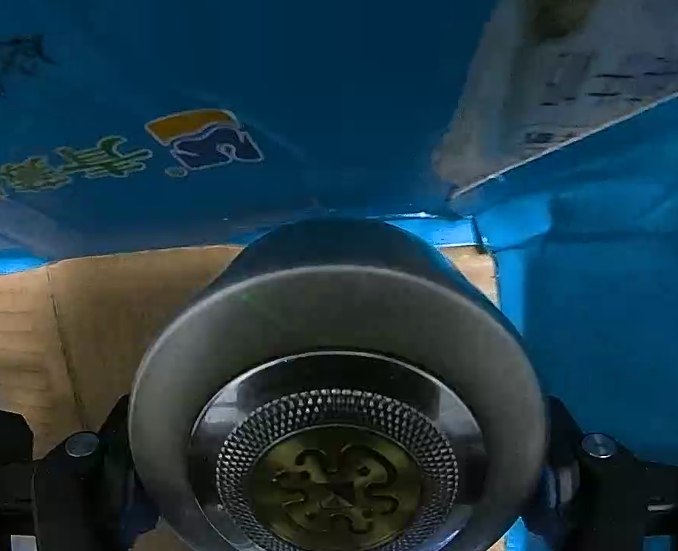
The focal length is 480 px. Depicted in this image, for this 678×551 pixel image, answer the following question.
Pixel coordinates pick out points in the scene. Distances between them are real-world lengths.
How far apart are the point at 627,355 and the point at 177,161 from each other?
10.4 cm

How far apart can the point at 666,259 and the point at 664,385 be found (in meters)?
0.028

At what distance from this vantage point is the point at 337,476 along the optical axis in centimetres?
7.2

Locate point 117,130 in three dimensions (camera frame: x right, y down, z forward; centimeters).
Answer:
(-3.6, -2.3, 6.9)

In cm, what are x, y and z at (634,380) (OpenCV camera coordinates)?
(6.8, 2.6, 9.3)

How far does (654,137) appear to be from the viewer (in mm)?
70

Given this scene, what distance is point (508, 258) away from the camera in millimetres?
123

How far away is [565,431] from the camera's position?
84mm

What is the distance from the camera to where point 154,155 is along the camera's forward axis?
0.078 meters

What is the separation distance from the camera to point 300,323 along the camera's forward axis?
6.8cm

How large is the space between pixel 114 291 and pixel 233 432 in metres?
0.094

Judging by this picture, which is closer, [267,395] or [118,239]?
[267,395]

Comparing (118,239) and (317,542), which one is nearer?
(317,542)

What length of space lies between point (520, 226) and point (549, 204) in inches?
0.50

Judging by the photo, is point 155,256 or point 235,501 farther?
point 155,256

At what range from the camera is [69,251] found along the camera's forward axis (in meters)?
0.135

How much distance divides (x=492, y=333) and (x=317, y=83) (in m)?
0.044

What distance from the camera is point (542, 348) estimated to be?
0.121 meters

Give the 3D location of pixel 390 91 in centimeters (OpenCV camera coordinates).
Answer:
(0.7, -2.6, 6.3)

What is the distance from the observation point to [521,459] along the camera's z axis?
0.240 feet

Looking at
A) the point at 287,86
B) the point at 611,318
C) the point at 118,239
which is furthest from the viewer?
the point at 118,239

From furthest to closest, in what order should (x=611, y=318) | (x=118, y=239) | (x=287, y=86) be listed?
(x=118, y=239), (x=611, y=318), (x=287, y=86)

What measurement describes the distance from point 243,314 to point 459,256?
74 millimetres
